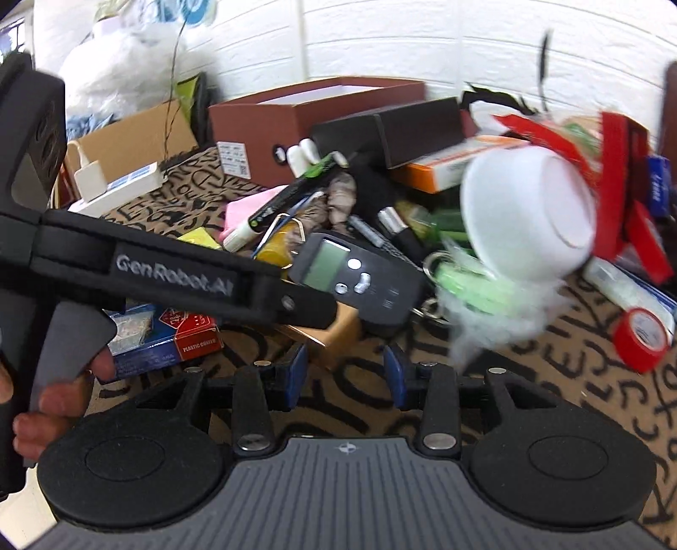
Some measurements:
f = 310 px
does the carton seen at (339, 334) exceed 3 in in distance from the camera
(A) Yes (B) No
A
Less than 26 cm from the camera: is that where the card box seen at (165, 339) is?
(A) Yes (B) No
A
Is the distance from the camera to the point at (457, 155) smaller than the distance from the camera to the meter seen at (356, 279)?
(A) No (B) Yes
A
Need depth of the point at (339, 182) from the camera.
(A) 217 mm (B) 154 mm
A
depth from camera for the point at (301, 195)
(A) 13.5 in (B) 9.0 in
B
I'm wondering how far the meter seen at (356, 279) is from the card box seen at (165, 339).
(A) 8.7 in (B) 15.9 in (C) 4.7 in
C
